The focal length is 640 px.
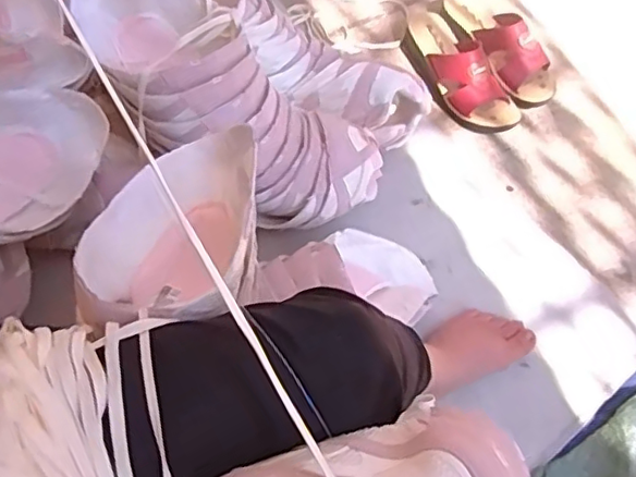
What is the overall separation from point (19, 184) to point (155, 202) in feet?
0.696

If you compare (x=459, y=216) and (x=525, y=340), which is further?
(x=459, y=216)

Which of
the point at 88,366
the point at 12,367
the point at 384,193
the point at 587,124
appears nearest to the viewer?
the point at 12,367

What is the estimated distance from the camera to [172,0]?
72.1 centimetres

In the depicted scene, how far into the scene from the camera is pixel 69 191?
67.0cm

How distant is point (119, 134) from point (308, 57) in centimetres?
26.1

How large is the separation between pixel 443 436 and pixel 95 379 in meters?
0.211

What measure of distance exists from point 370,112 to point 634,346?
45.5 cm

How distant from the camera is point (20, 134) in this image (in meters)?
0.672

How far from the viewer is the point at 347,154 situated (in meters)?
0.769

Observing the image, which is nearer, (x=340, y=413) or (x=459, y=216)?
(x=340, y=413)

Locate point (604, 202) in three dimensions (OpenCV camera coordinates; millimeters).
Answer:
(409, -52, 947)

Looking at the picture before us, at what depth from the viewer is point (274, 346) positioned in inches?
16.05

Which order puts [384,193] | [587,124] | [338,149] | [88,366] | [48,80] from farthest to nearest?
1. [587,124]
2. [384,193]
3. [338,149]
4. [48,80]
5. [88,366]

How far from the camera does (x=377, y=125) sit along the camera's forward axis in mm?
827

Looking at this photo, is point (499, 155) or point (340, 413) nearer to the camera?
point (340, 413)

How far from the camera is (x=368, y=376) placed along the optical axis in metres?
0.411

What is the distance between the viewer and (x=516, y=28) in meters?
0.962

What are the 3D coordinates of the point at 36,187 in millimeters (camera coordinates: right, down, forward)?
(-301, -54, 669)

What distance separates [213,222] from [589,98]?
2.379 feet

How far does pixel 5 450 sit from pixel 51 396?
3.8 cm

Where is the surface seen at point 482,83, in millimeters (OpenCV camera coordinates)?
(235, -222, 936)

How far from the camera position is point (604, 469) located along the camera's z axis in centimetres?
77.2
